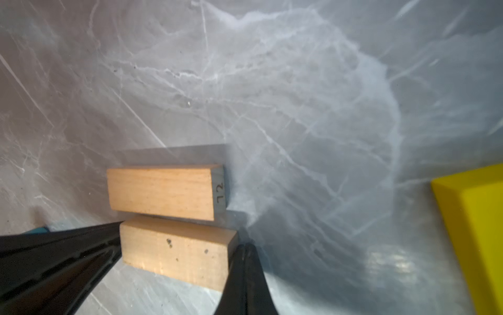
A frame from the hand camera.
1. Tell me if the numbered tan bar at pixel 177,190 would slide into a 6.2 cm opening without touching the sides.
yes
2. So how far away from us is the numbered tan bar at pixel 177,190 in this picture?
9.3 cm
